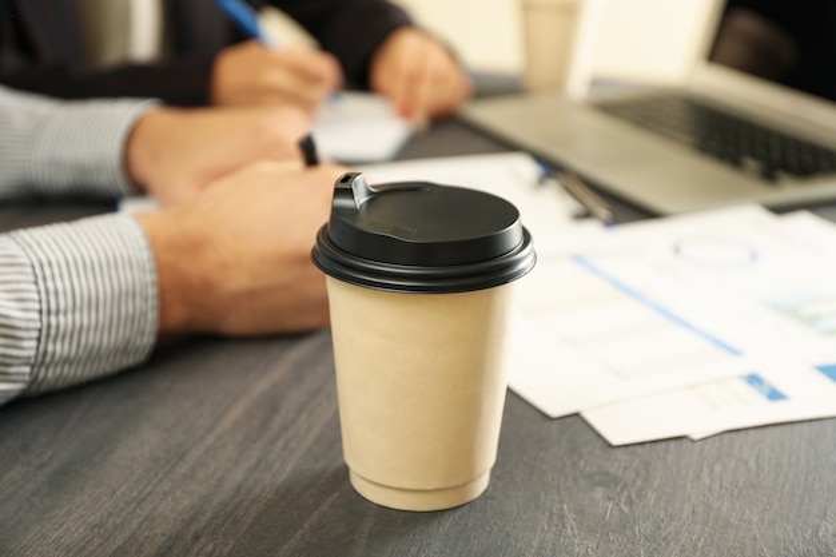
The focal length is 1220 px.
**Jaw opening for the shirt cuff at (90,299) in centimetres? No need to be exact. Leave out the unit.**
6

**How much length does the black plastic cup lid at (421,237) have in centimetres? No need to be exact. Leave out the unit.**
8

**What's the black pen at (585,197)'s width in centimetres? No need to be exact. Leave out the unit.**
1

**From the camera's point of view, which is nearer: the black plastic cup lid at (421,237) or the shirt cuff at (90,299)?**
black plastic cup lid

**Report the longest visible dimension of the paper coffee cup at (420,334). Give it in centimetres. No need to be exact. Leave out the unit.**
13

